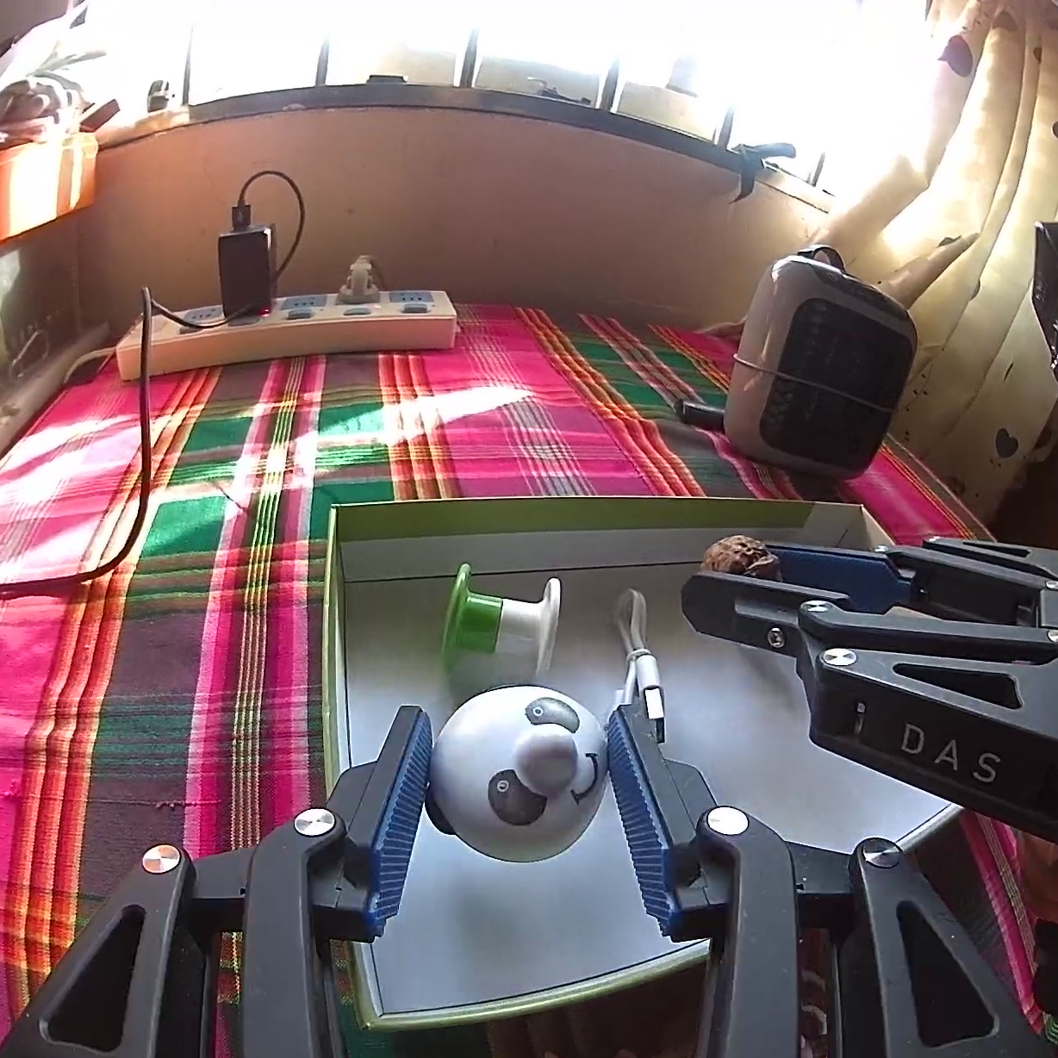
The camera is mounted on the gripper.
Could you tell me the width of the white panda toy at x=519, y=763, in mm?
39 mm
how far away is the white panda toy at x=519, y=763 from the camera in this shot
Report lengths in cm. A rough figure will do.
11 cm
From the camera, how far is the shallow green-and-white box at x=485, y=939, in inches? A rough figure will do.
4 in
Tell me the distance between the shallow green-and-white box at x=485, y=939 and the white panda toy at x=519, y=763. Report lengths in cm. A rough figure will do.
5 cm
